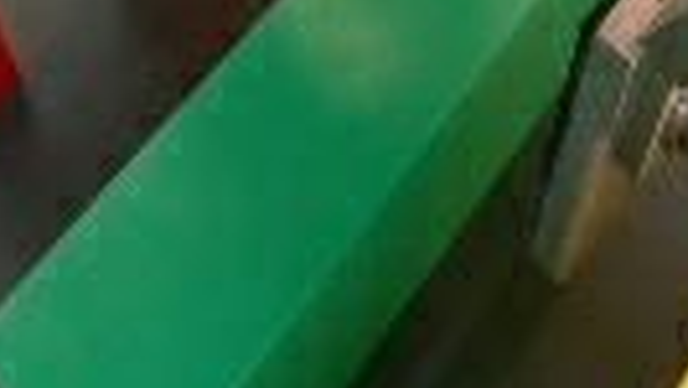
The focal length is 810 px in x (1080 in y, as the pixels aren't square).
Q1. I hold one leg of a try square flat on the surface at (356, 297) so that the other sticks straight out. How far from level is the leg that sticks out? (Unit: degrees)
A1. Around 0°

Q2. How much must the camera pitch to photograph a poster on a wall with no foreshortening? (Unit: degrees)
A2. Around 56°

